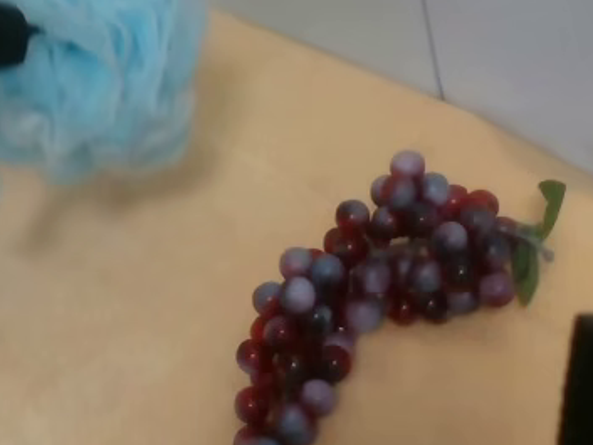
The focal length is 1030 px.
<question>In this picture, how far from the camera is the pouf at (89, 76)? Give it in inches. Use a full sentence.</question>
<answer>The pouf at (89, 76) sits 22.2 in from the camera.</answer>
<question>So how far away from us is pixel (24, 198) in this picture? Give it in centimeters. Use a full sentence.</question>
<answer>The camera is separated from pixel (24, 198) by 71.1 cm.</answer>
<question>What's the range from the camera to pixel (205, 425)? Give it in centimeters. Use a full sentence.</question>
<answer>Along the camera's viewing axis, pixel (205, 425) is 54.4 cm out.</answer>
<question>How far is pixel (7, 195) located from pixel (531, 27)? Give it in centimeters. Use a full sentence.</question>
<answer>The direct distance between pixel (7, 195) and pixel (531, 27) works out to 38.4 cm.</answer>
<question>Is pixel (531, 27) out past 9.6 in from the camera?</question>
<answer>Yes.</answer>
